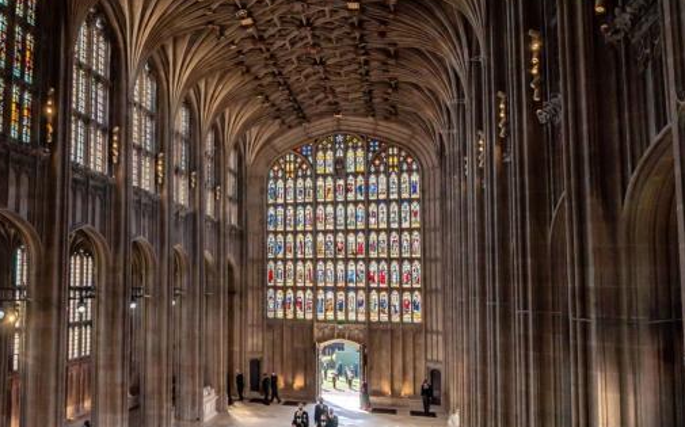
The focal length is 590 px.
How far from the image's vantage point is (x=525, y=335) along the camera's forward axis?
11863 mm

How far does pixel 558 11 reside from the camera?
9.51m

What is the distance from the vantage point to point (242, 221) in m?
33.3

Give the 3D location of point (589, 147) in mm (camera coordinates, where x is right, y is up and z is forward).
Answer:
(3234, 876, 8651)

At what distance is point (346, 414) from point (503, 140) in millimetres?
18353

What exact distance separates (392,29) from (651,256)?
16.2m

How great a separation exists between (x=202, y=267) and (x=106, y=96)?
32.4 ft

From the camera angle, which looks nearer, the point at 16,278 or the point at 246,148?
the point at 16,278

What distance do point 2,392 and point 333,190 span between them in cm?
2129

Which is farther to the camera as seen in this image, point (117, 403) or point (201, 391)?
point (201, 391)

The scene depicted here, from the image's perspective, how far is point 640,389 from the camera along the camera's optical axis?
26.6 feet

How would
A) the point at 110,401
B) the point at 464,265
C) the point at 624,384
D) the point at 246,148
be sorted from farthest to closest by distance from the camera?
the point at 246,148 → the point at 464,265 → the point at 110,401 → the point at 624,384

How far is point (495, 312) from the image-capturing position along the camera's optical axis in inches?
619

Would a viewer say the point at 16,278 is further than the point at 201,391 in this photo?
No

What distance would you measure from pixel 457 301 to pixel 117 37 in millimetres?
17475

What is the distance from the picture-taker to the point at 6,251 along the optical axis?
16.3 metres

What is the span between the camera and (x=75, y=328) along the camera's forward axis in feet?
68.3

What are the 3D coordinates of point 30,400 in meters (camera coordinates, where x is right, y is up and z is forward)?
(-7.62, -4.58, 13.14)

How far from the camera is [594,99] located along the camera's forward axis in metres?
8.69

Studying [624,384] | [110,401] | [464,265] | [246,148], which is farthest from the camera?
[246,148]

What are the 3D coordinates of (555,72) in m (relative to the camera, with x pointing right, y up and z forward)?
(3.56, 2.42, 11.04)

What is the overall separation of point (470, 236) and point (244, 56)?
11382 millimetres

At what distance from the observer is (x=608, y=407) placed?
8.37 m
